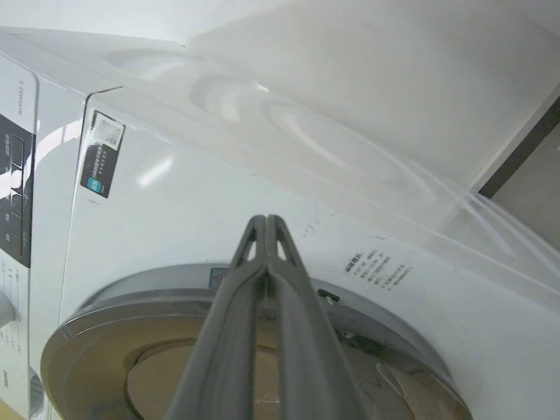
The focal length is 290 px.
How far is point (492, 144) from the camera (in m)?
0.665
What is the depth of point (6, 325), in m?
0.368
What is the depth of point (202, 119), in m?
0.256
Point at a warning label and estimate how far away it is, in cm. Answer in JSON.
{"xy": [373, 266], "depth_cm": 22.9}
